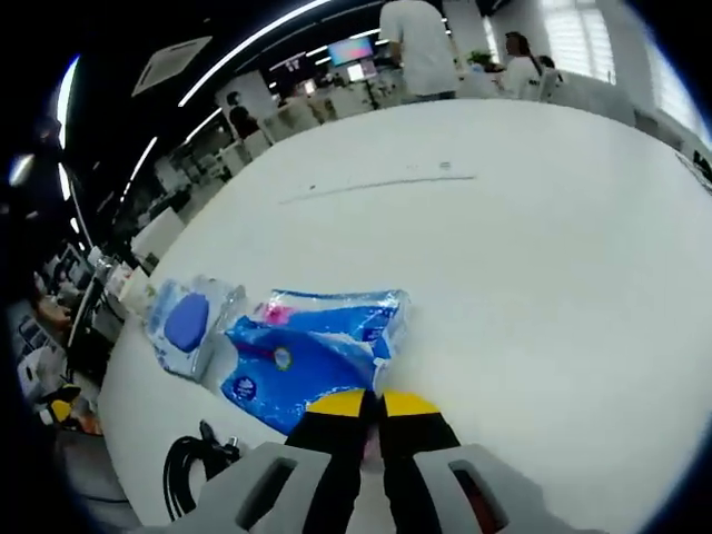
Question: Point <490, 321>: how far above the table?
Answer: Measured up from the table, point <490, 321> is at 0.000m.

